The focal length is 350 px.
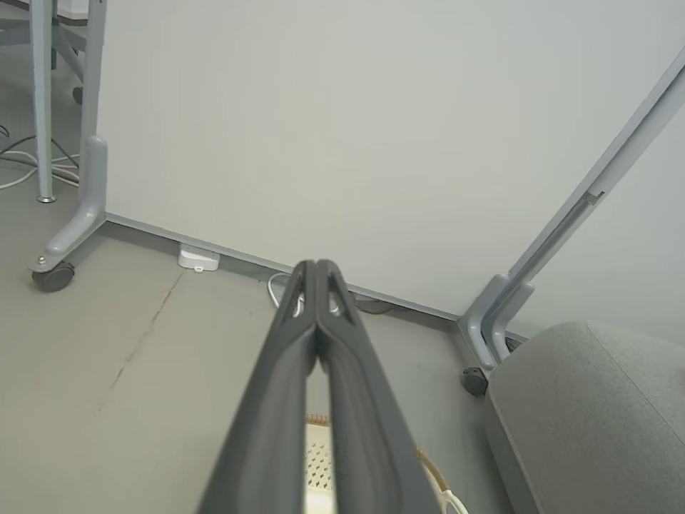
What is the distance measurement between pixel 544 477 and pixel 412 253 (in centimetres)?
47.9

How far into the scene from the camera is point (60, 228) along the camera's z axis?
763 millimetres

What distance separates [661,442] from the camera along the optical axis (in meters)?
0.43

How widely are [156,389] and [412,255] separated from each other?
0.59 m

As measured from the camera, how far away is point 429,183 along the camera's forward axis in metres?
0.74

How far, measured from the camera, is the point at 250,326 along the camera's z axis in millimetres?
759

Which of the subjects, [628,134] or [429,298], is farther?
[429,298]

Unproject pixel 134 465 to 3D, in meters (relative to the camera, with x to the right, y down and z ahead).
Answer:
(-0.291, 0.294, 0.477)

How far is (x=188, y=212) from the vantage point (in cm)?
75.5

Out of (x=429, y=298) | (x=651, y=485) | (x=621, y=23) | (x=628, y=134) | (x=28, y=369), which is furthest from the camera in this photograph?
(x=429, y=298)

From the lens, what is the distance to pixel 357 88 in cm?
63.2

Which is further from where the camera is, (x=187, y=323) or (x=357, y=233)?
(x=357, y=233)

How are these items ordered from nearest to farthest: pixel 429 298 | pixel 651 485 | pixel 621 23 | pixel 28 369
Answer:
pixel 651 485, pixel 28 369, pixel 621 23, pixel 429 298

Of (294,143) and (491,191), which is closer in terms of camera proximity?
(294,143)

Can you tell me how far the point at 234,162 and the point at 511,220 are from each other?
2.032 feet

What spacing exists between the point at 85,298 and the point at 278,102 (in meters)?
0.53

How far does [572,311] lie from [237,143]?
96.0 cm

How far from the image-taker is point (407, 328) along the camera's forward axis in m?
0.97

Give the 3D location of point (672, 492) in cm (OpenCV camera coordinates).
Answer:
(37.7, 27.0, 39.8)

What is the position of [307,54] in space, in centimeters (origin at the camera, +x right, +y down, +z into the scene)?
(-6.0, -35.5, 59.6)

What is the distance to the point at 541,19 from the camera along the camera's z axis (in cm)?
58.2

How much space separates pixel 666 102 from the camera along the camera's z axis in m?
0.67

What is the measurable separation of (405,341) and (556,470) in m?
0.44
